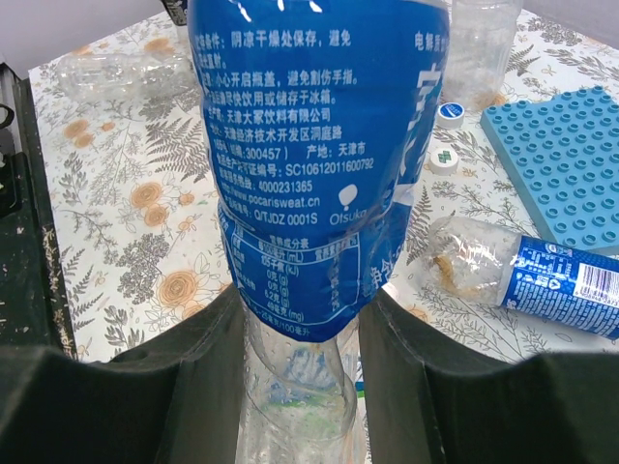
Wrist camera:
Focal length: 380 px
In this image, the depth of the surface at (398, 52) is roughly 7 centimeters.
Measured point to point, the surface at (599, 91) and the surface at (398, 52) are 46 centimeters apart.
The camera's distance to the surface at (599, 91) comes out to 40 centimeters.
